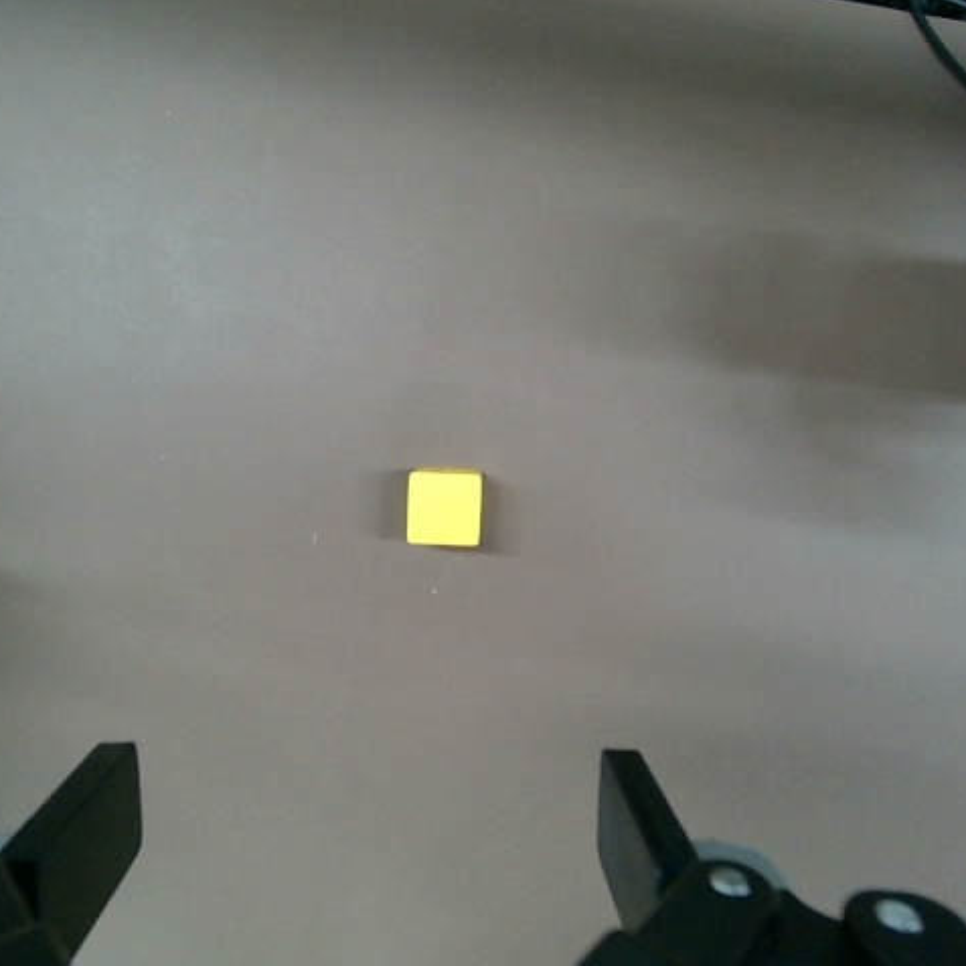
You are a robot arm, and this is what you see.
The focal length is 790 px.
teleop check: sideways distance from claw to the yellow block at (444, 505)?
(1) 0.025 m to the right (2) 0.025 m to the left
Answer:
1
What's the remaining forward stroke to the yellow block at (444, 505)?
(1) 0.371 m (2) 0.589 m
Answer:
1
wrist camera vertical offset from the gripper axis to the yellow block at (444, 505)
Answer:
0.002 m up
